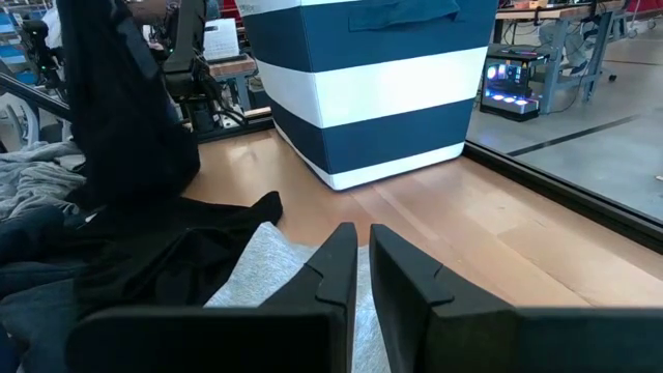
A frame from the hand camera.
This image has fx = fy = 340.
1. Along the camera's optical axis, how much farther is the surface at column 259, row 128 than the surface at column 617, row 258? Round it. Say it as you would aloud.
eighteen inches
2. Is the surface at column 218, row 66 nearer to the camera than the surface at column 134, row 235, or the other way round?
the surface at column 134, row 235
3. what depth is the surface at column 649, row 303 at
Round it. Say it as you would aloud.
ten inches
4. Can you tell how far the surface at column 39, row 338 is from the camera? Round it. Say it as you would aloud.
ten inches
